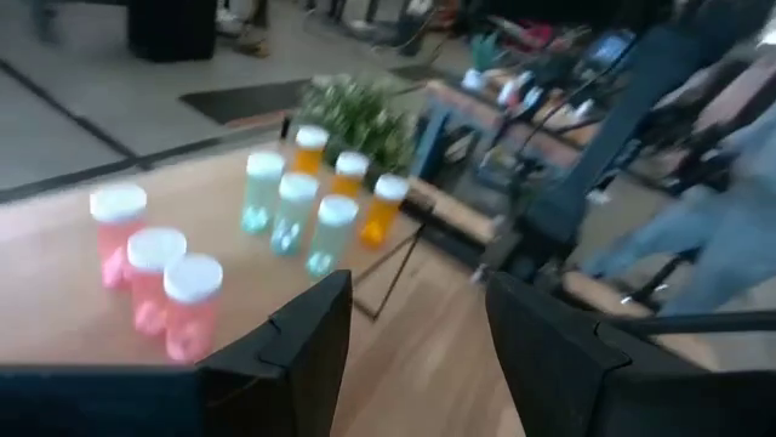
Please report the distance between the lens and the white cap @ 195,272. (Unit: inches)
From the lens, the white cap @ 195,272 is about 7.6 in away.

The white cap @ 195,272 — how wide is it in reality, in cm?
The true width of the white cap @ 195,272 is 2.6 cm.

